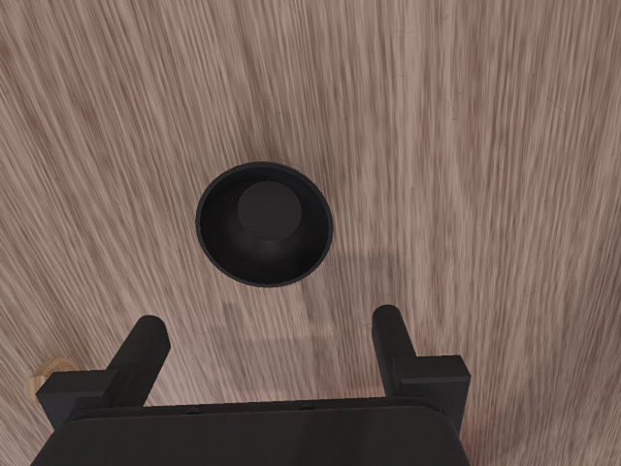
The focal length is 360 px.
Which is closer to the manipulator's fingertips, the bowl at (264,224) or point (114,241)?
The bowl
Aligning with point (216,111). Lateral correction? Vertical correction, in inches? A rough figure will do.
2 inches to the left, 3 inches up
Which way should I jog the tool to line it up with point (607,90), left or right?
Right
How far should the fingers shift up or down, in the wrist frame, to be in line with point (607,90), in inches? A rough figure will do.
4 inches up
